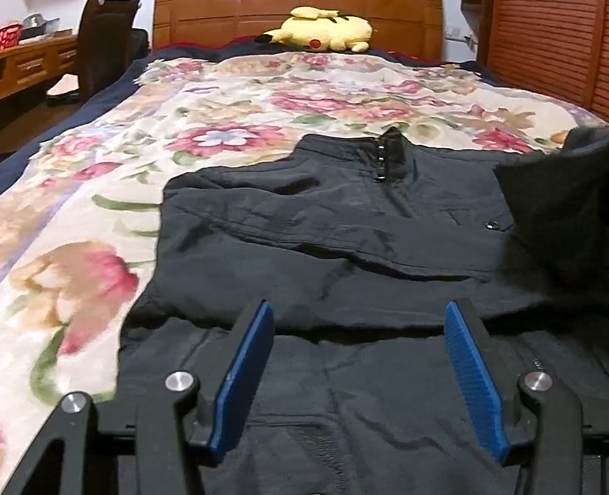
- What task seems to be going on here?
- It looks like a piece of clothing is being folded on a bed.
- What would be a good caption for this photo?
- A robot gripper hovers over a dark garment spread out on a flowery bed.
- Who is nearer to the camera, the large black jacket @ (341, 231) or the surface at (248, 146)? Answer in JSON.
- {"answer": "large black jacket @ (341, 231)"}
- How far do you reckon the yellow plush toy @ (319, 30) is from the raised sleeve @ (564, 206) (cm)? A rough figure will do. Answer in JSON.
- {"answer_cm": 152}
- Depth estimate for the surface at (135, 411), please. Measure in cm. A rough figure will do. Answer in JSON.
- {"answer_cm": 8}
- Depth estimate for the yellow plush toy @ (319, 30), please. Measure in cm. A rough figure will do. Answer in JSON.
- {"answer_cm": 143}
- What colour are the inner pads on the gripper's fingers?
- The inner pads are blue.
